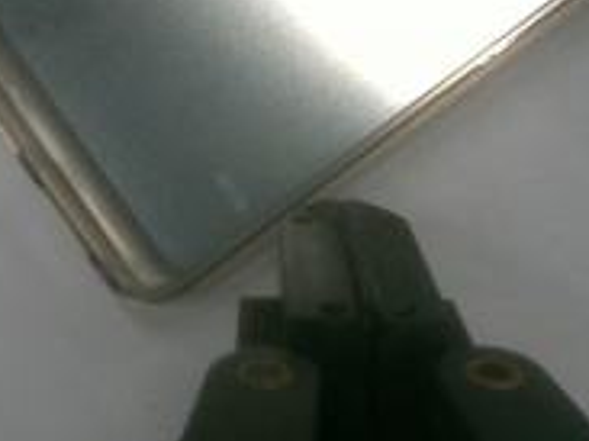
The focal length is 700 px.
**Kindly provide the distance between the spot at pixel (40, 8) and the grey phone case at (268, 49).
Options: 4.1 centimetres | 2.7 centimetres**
4.1 centimetres

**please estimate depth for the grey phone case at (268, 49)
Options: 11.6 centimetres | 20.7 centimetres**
11.6 centimetres

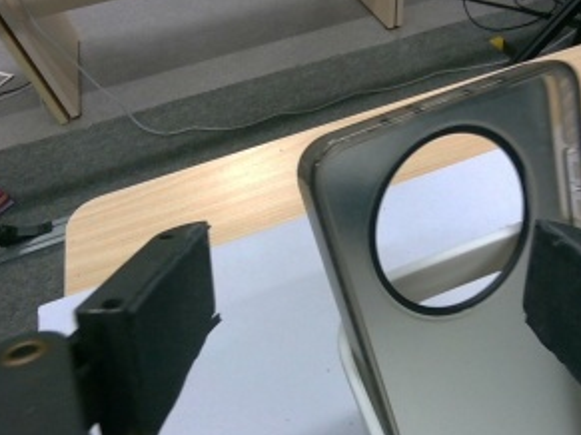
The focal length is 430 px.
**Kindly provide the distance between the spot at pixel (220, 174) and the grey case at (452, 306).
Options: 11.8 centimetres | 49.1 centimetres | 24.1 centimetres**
24.1 centimetres

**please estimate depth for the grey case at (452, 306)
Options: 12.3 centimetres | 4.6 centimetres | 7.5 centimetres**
12.3 centimetres

